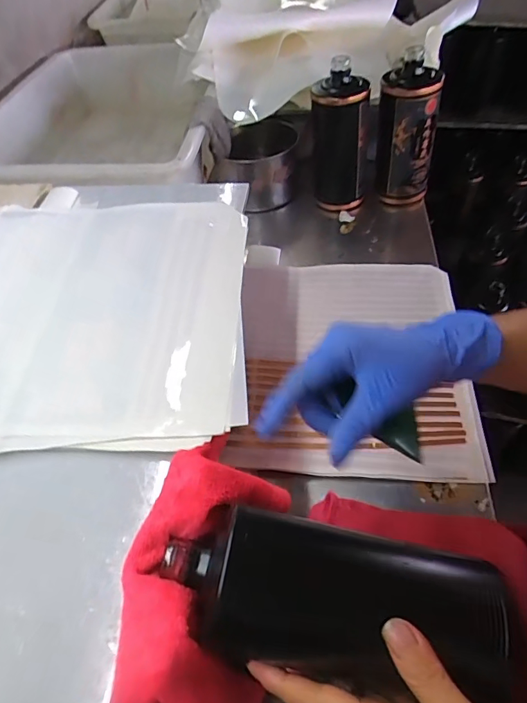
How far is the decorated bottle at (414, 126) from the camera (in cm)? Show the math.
Opposite edges: (417, 47), (393, 205)
True size ~ 23.2 cm
Size in pixels = sqrt((417 - 393)**2 + (205 - 47)**2) = 160 px
Focal length ~ 460 px
Distance from the camera = focal length * true size / size in pixels = 460 * 23.2 / 160 = 66.7 cm
